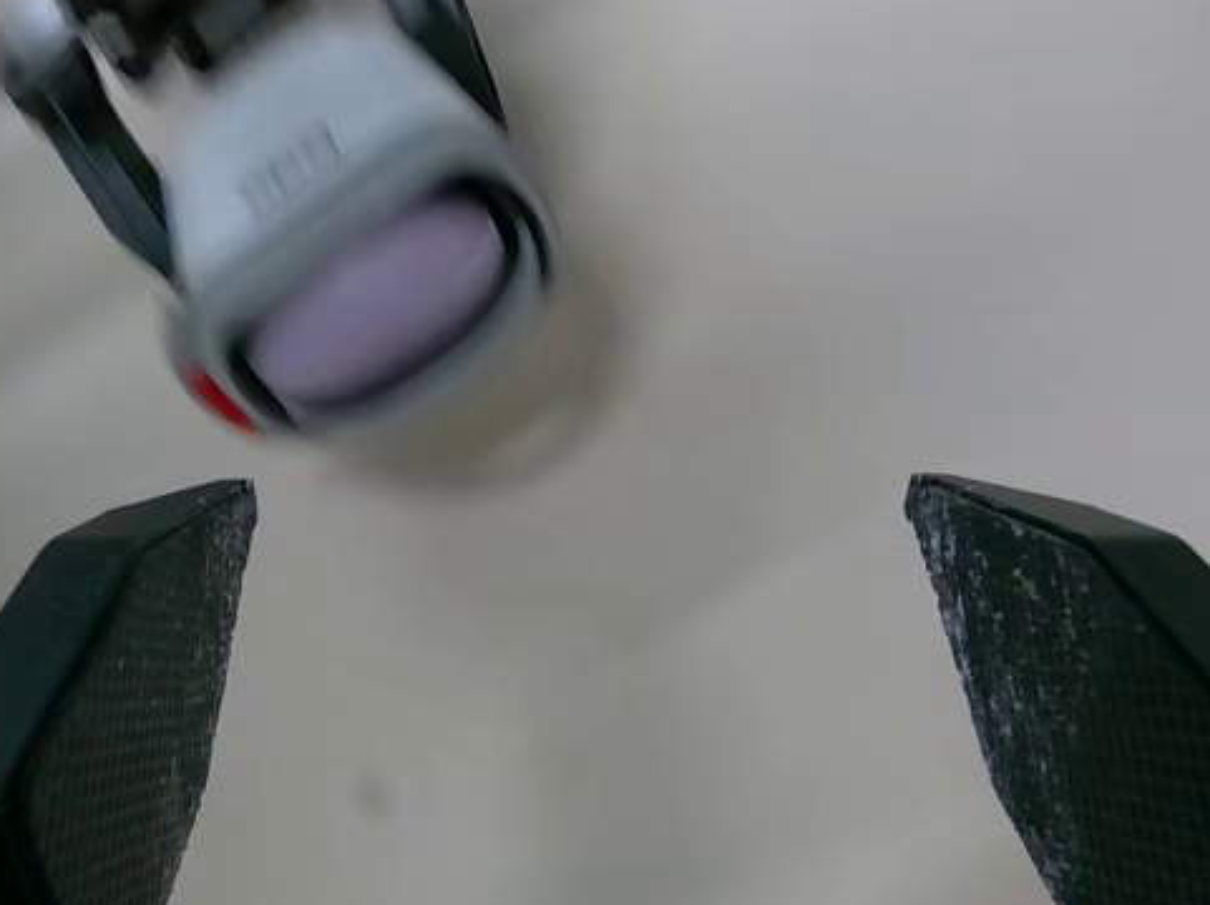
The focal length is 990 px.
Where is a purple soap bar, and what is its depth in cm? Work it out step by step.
Pixel: (383, 310)
Endpoints: (273, 388), (496, 229)
Size in pixels = √((496 - 273)² + (388 - 229)²) = 274 px
Actual size ≈ 4.8 cm
Depth = focal length × actual size / size in pixels = 990 × 4.8 / 274 = 17.3 cm
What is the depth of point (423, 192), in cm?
16.7
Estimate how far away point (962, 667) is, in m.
0.10
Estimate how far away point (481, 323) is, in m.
0.18
